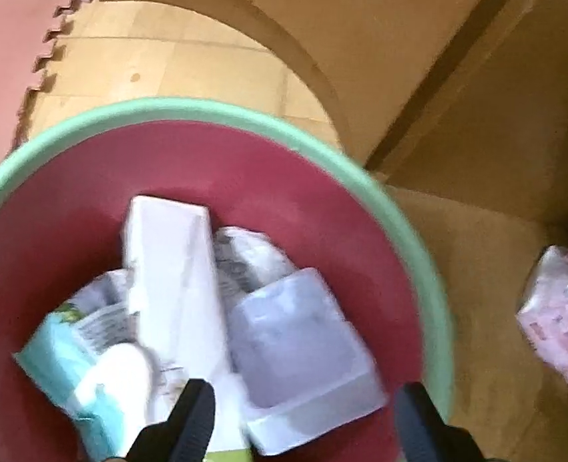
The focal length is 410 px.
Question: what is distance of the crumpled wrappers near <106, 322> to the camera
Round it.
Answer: About 0.22 m

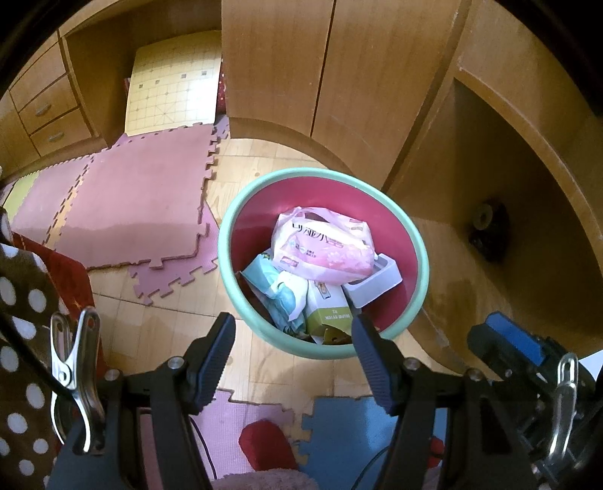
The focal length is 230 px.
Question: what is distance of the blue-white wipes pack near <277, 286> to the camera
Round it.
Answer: About 0.29 m

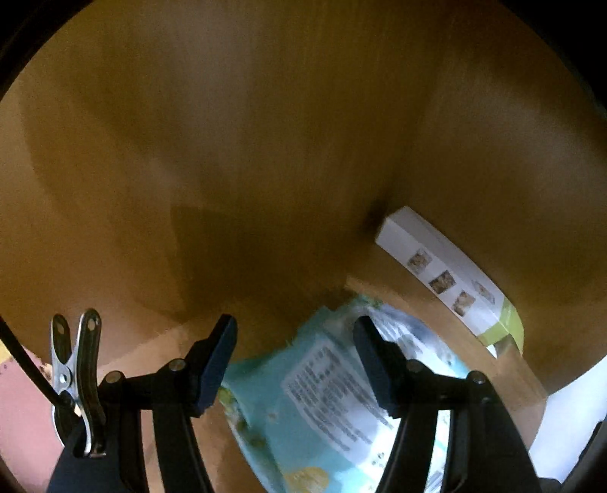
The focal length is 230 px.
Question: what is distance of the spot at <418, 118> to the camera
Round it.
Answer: About 0.18 m

